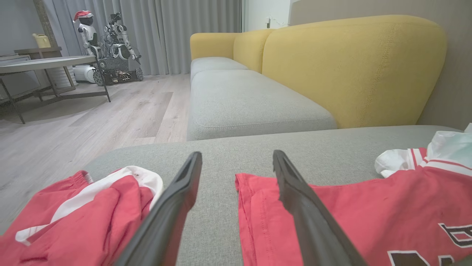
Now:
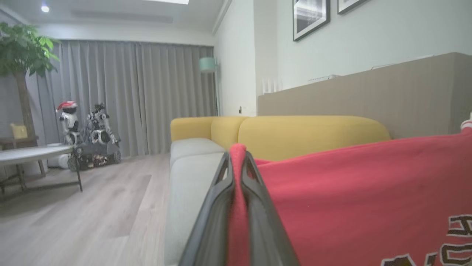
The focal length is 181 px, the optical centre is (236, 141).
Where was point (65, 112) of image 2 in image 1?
[82, 24]
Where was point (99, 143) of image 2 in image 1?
[120, 58]
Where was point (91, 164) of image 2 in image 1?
[115, 79]
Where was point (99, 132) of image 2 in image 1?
[118, 46]
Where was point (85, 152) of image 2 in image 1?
[108, 67]
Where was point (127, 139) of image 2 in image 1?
[147, 56]
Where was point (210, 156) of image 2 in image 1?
[231, 71]
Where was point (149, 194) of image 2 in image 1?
[172, 107]
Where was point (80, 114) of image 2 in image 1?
[97, 26]
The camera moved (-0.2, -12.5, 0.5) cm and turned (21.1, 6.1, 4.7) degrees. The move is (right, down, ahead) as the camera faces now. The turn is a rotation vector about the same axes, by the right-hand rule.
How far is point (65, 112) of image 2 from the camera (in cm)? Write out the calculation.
Match in image 1: (82, 24)
Lens distortion: too large to triangulate
Depth by eye ~ 273.7 cm
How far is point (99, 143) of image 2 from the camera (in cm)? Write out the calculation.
Match in image 1: (120, 58)
Lens distortion: small
With the camera's turn undone = (120, 58) rotated by (-21.1, -6.1, -4.7) degrees = (99, 137)
Shift in y = 137 - 143 = -6 px, too small to triangulate
Depth by eye ~ 277.9 cm
